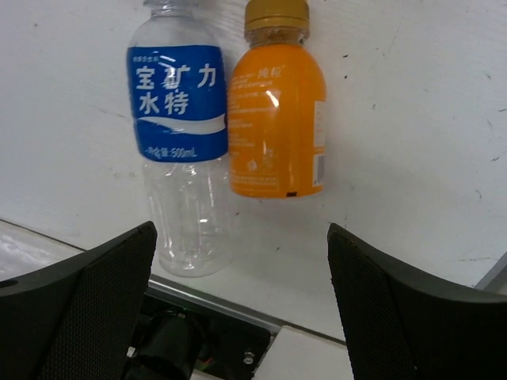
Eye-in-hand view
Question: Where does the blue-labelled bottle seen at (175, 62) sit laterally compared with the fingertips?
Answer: 38 mm to the left

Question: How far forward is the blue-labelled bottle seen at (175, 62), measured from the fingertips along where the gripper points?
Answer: ~86 mm

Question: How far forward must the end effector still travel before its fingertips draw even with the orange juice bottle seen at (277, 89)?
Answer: ~72 mm

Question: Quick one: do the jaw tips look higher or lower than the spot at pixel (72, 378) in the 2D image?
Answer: higher

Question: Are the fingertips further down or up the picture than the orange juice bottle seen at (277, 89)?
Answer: down

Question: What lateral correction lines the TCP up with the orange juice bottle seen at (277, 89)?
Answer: 19 mm to the right

